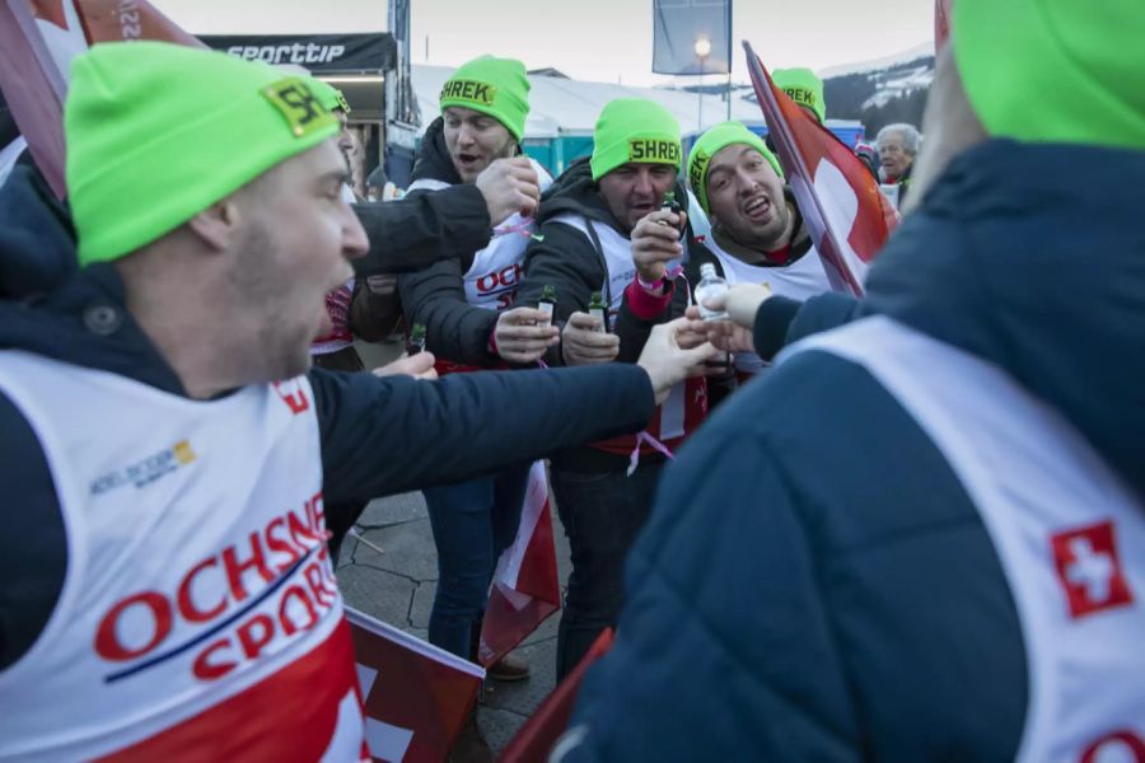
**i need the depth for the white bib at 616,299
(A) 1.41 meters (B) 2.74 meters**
(B) 2.74 meters

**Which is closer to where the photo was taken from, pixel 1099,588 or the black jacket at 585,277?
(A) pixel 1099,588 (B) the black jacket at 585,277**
(A) pixel 1099,588

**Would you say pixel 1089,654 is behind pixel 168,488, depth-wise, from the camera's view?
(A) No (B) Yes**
(A) No

